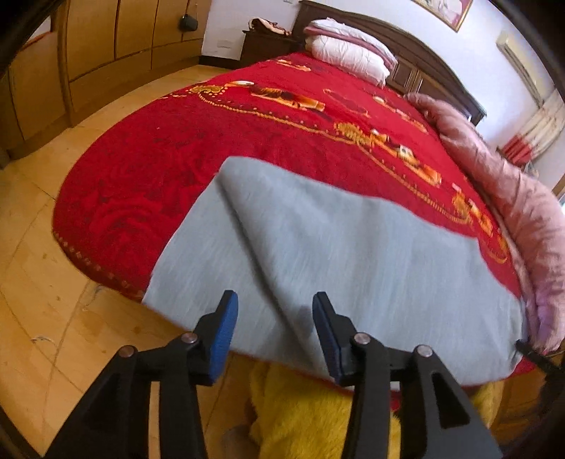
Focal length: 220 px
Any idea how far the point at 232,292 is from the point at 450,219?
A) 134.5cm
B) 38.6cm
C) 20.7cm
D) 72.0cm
B

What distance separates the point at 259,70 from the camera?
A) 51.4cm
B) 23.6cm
A

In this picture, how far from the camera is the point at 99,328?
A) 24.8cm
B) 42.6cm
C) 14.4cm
B

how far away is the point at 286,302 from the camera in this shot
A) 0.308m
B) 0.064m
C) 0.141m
C

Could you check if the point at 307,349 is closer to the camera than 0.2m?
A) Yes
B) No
A

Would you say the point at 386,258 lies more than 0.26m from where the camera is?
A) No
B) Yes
A

